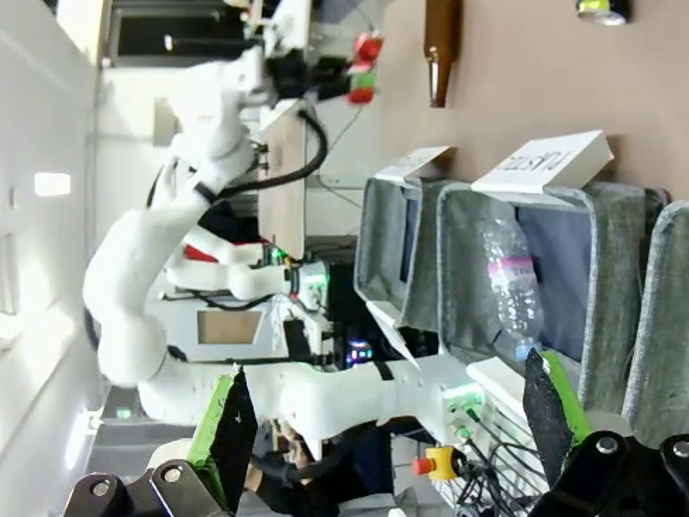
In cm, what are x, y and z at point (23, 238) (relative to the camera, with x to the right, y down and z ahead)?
(-224.0, -13.2, 309.7)

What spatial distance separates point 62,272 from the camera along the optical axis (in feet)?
13.146

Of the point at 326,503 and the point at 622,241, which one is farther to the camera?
the point at 326,503

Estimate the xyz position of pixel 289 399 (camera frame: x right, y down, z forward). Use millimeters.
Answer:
(-97, 245, 870)

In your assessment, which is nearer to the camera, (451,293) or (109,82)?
(451,293)

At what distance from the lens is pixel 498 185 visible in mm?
502

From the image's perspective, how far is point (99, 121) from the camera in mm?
5198

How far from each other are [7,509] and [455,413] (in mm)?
2690

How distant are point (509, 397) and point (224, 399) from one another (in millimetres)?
442

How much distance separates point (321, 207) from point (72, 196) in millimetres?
3114

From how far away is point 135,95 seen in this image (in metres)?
5.310

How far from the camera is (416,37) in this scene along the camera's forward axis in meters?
0.896

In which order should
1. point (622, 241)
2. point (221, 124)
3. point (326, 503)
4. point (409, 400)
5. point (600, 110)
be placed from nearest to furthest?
1. point (622, 241)
2. point (600, 110)
3. point (221, 124)
4. point (409, 400)
5. point (326, 503)

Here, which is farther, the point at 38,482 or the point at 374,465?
the point at 38,482

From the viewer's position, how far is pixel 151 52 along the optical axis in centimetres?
530.2

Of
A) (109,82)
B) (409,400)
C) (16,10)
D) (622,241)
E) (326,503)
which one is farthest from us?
(109,82)

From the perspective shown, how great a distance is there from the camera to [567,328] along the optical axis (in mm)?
533

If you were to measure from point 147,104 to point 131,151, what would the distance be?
1.826 feet

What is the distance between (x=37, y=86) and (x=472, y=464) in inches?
154.10

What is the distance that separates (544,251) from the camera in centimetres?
57.4

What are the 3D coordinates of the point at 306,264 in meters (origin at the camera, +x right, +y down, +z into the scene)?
(-0.155, 0.023, 2.091)

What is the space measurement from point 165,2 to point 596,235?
241.90 inches

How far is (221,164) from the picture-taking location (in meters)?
0.878
